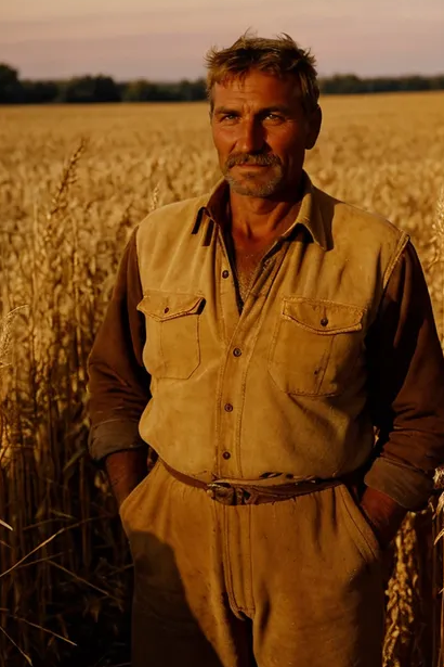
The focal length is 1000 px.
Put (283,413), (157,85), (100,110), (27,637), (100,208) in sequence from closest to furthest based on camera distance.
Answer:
(283,413)
(27,637)
(100,208)
(100,110)
(157,85)

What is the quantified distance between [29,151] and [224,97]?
21.3 m

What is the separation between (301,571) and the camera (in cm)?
280

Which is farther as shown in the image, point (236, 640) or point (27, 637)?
point (27, 637)

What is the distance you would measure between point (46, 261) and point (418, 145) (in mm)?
22217

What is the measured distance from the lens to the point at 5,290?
4.45m

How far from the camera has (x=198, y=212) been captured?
116 inches

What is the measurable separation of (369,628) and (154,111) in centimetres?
5514

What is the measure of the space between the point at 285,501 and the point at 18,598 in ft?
4.98

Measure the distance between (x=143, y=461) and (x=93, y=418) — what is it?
0.21 meters

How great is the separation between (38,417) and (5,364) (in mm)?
1757

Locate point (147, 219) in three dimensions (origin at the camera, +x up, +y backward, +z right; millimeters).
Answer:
(353, -3092, -230)

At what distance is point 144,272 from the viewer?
3023 mm

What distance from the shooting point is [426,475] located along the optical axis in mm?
2959

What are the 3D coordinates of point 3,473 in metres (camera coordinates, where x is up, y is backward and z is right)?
(-0.54, -3.88, -0.85)

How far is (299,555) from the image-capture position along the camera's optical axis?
2.79 meters

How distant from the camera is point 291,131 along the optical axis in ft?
9.20

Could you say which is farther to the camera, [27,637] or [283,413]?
[27,637]

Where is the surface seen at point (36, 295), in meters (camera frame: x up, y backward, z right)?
(0.17, -4.55, -0.85)

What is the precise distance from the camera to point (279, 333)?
9.05ft

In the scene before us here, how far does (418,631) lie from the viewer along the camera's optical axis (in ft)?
14.0

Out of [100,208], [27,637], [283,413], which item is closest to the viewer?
[283,413]

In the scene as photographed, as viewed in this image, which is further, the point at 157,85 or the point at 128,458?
the point at 157,85
